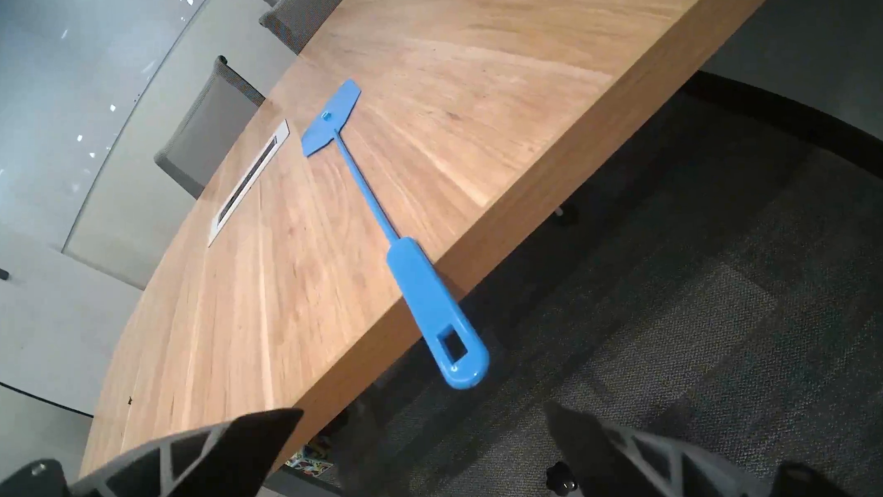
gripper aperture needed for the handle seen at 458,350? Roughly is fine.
2 cm
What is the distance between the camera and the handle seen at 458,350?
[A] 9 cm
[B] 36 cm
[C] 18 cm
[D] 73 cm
C
